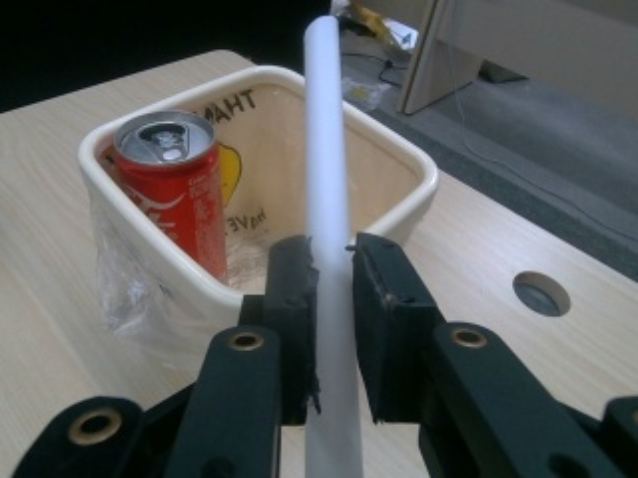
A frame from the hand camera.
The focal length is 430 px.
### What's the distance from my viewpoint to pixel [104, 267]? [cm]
23.7 cm.

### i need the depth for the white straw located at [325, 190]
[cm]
About 11.5 cm from the camera.

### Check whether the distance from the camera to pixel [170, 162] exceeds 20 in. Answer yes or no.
No.

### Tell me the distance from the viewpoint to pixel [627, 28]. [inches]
Depth: 49.3 in.

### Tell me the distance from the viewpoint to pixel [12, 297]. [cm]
That's 31.7 cm.

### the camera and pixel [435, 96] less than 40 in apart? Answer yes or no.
No.

